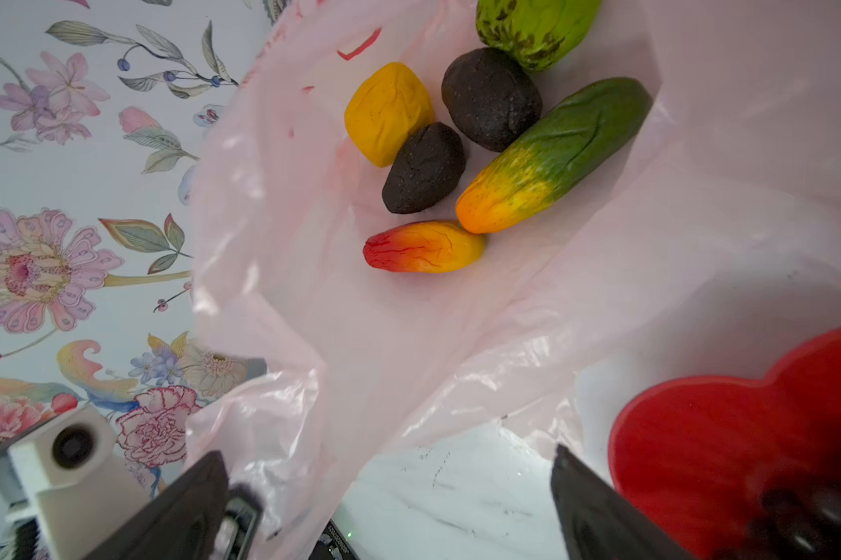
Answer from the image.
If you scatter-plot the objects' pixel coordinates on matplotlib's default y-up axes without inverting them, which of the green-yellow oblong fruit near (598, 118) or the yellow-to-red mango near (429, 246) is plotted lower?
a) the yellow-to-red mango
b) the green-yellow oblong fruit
b)
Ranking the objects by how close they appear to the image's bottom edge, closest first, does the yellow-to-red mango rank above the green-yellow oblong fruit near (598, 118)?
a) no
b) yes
b)
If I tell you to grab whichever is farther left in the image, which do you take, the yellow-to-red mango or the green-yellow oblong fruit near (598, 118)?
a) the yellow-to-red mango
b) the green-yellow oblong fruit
a)
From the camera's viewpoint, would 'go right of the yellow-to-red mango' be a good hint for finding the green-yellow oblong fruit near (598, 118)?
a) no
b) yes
b)
